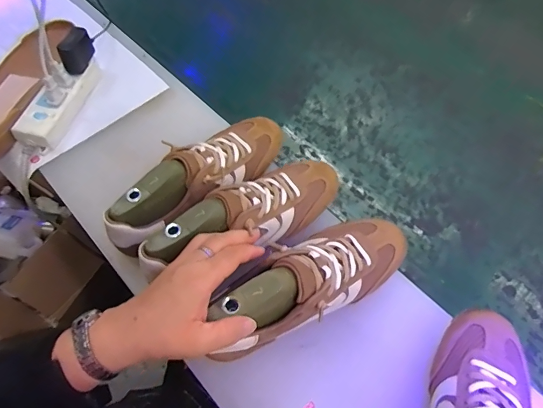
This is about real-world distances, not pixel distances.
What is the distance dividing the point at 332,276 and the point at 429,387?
0.140 m

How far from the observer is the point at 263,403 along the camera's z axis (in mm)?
397

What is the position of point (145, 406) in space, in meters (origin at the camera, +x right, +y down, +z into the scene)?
(-0.157, 0.251, 0.501)

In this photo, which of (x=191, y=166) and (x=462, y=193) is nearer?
(x=191, y=166)

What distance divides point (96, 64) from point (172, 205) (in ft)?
1.064

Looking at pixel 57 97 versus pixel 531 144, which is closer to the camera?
pixel 57 97

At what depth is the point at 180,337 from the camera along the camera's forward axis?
0.321m

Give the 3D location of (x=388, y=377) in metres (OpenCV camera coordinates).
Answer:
(0.116, 0.172, 0.407)

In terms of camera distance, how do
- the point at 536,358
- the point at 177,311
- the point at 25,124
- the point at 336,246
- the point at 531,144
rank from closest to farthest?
1. the point at 177,311
2. the point at 336,246
3. the point at 536,358
4. the point at 25,124
5. the point at 531,144

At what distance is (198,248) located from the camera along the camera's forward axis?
37.1cm

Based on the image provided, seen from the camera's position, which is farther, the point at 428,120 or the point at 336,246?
the point at 428,120

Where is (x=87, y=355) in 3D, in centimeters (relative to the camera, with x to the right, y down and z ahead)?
(-14.5, 11.9, 31.4)

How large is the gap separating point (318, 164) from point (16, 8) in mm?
603

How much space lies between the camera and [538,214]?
1.898ft

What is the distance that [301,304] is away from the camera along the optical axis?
1.214ft

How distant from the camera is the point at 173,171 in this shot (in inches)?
16.70

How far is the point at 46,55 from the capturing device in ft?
1.693

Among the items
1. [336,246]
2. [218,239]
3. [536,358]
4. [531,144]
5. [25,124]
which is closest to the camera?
[218,239]

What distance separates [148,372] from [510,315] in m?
0.523

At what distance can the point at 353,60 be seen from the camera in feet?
2.409

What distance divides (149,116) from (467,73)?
1.807 feet

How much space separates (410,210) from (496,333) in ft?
0.692

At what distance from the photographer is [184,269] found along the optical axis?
34.4cm
